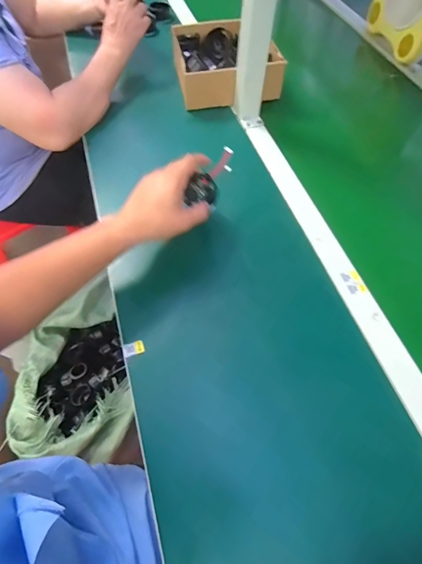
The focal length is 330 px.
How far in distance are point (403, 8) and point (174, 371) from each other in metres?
0.88

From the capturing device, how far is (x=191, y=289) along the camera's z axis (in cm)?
46.1

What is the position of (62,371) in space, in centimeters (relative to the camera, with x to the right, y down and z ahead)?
(-38.6, 23.1, 86.9)

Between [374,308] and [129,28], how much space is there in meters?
0.68

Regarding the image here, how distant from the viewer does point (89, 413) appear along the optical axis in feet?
2.58

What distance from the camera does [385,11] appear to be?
2.478 feet

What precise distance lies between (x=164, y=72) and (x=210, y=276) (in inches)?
21.47

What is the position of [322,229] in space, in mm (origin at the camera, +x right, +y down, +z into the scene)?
(176, -83, 526)

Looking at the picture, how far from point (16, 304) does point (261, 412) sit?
0.31 meters

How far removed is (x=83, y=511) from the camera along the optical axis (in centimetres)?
39.0

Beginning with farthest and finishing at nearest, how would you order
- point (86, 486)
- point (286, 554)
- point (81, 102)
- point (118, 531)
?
point (81, 102) → point (86, 486) → point (118, 531) → point (286, 554)

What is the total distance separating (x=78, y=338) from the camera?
913mm

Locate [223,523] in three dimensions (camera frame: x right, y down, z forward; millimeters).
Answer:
(14, 269, 374)

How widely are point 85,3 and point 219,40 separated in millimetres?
366

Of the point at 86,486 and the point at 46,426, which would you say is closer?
the point at 86,486

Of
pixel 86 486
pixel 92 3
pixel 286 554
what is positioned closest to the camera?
pixel 286 554

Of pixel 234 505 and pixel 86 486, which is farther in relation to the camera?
pixel 86 486

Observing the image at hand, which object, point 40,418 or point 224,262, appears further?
point 40,418

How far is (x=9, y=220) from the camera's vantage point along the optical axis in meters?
0.84

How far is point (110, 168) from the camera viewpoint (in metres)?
0.63

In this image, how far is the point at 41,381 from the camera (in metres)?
0.80

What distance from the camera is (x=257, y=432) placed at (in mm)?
411

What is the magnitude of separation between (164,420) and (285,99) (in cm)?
65.1
